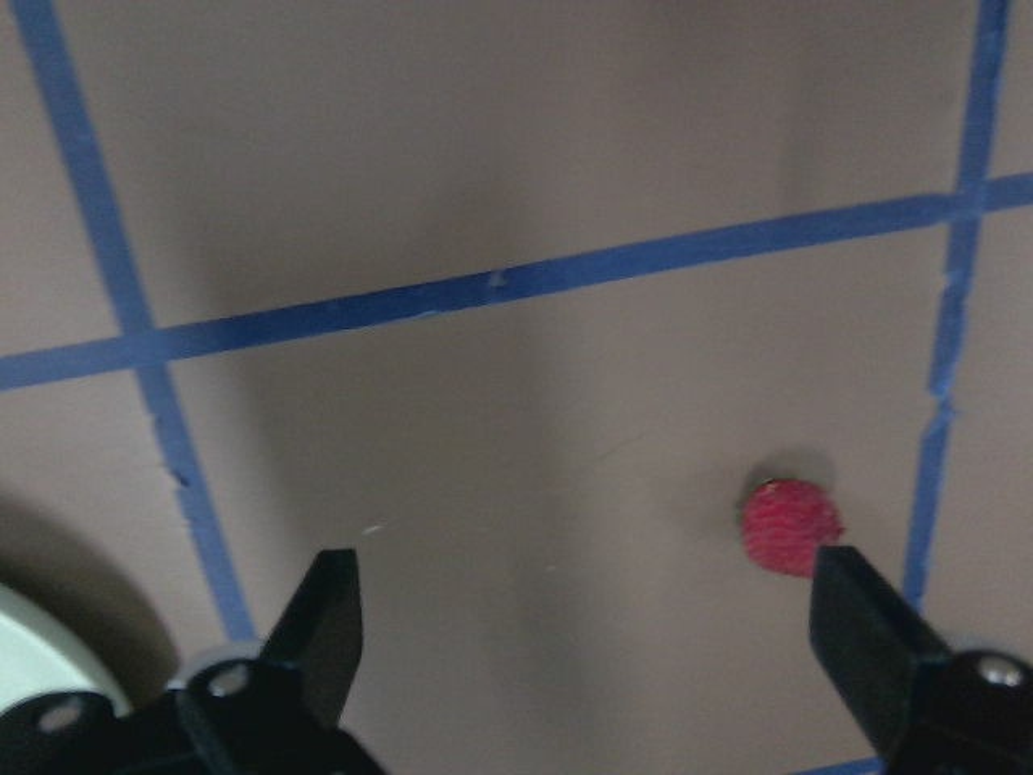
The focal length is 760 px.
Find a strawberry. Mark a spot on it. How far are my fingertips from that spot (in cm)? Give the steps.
Where the fingertips would meet: at (582, 568), depth ≈ 15.9 cm
Strawberry: at (791, 527), depth ≈ 23.1 cm
Forward = object depth - fingertip depth = 23.1 - 15.9 = 7.2 cm
Right of the fingertips ≈ 6.9 cm
Down from the fingertips ≈ 0.5 cm
Distance = √(forward² + right² + down²) = √(7.2² + 6.9² + 0.5²) = 10.0 cm
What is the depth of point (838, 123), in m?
0.20
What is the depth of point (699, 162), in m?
0.21
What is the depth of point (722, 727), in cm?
29.7
